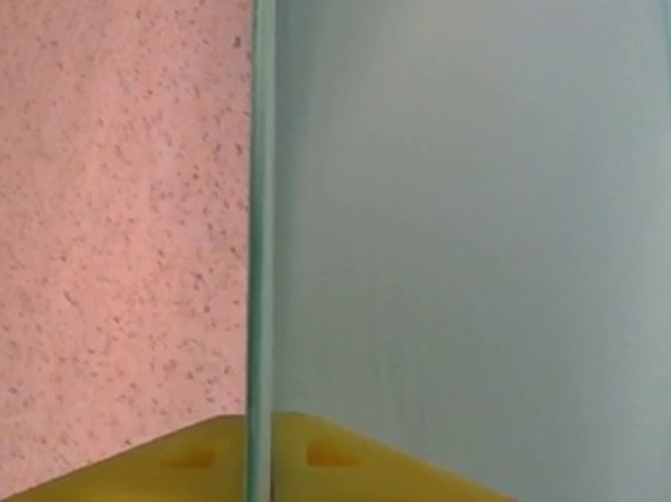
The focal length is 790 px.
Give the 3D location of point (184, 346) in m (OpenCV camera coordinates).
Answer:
(-0.053, 0.033, 0.277)

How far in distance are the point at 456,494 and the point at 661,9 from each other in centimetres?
13.2

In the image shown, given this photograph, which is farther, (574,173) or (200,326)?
(200,326)

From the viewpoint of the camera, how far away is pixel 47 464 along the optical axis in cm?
33.5

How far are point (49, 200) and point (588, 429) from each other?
0.28m

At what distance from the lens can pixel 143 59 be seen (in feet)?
1.01

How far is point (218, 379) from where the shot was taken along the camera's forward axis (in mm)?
263

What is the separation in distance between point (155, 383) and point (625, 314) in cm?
18.0

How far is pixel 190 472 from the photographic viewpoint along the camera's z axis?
0.08m

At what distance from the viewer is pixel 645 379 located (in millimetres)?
156

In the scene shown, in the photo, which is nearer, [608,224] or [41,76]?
[608,224]

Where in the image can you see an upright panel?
(454, 208)

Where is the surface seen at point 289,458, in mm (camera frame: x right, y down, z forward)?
(-5, 20, 80)

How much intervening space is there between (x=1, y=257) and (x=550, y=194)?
0.31 meters

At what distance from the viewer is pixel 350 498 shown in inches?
2.90

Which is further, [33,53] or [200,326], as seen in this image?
[33,53]

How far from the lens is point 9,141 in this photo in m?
0.39

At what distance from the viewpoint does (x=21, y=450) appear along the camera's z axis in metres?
0.35
